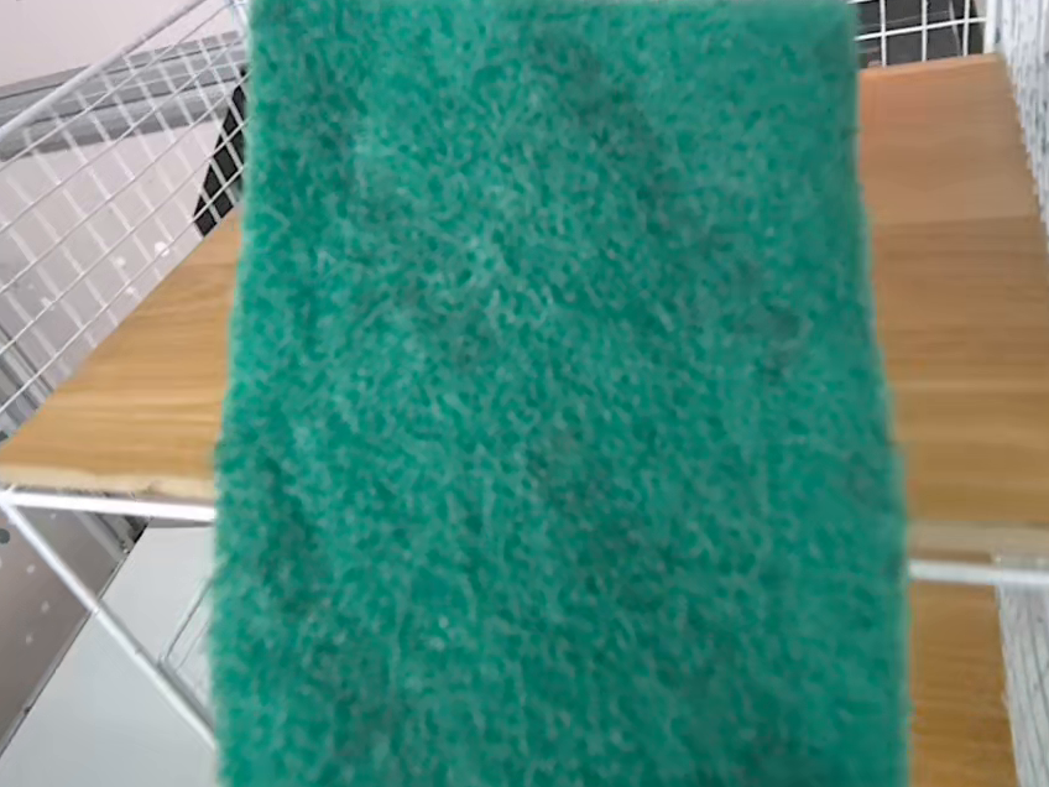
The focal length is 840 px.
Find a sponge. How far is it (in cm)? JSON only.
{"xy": [553, 404], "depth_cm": 8.4}
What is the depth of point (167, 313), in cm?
29.1
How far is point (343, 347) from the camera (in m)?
0.083
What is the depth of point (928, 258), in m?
0.208
